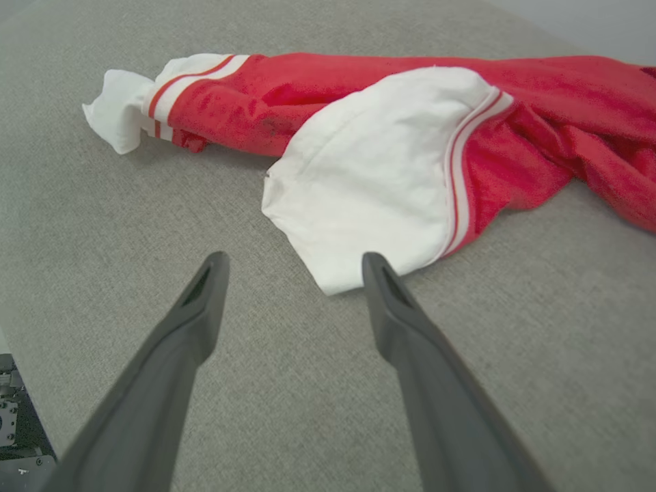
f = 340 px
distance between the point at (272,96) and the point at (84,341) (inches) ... 8
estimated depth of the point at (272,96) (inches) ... 8
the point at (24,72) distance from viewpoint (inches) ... 11
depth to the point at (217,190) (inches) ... 9
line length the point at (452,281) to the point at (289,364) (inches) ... 4
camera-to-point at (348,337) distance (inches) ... 7
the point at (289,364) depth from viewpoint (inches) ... 7
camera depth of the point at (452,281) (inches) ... 8
